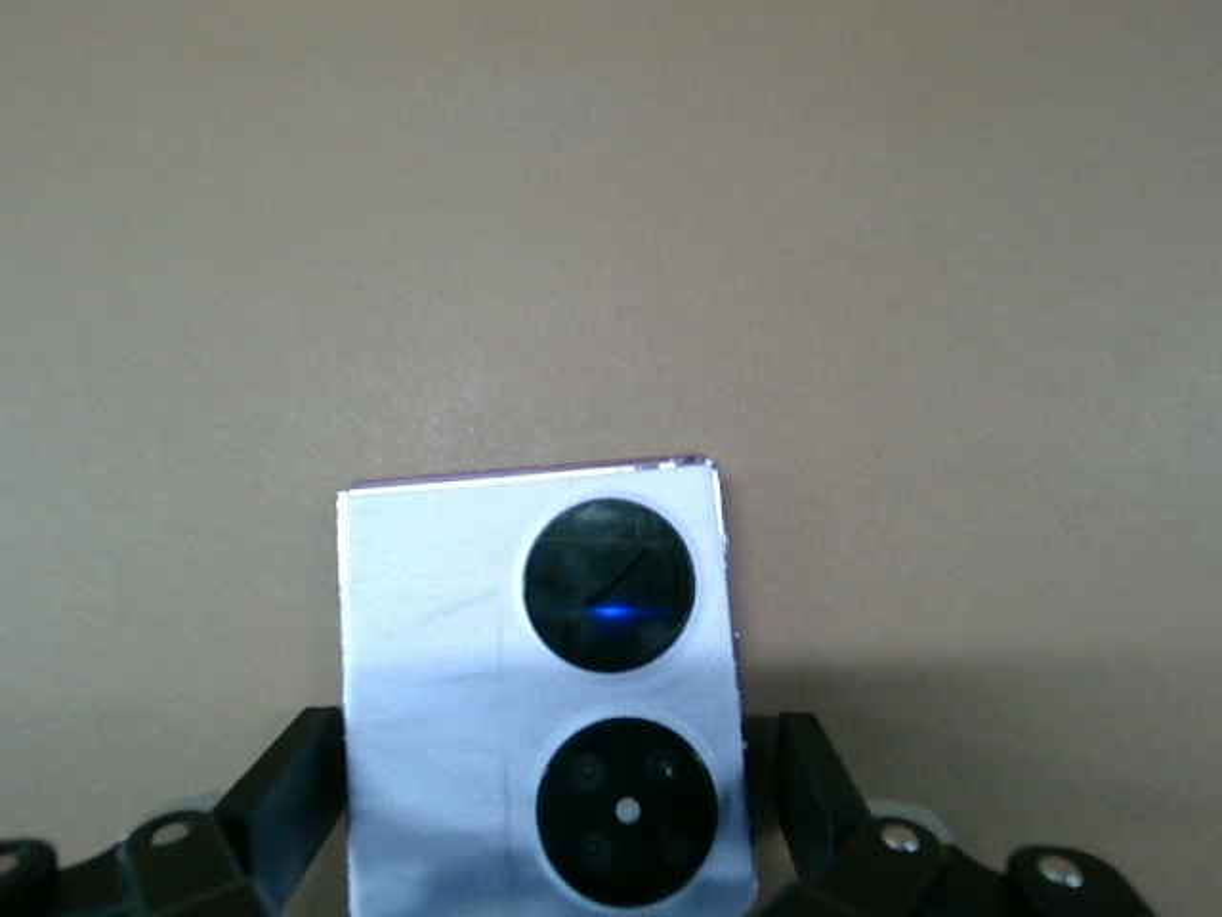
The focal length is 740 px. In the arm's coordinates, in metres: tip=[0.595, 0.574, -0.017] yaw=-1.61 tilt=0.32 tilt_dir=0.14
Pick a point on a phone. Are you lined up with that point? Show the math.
Phone: pixel (545, 707)
Spot straight below the gripper: (567, 730)
Offset right in the picture: about -0.001 m
Offset up in the picture: about 0.008 m
Picture right, in the arm's axes = (cos(yaw), sin(yaw)) = (cos(-1.61), sin(-1.61)) = (-0.039, -0.999)
Picture up, in the arm's axes = (-sin(yaw), cos(yaw)) = (0.999, -0.039)
Move = offset right * picture right + offset up * picture up = -0.001 * (-0.039, -0.999) + 0.008 * (0.999, -0.039) = (0.008, 0.001) m
New position = tip + move = (0.595, 0.574) + (0.008, 0.001) = (0.603, 0.575) m
Length of the move = sqrt(0.008^2 + 0.001^2) = 0.008 m
Lined up (within 0.02 m)? 0.008 < 0.02, so yes
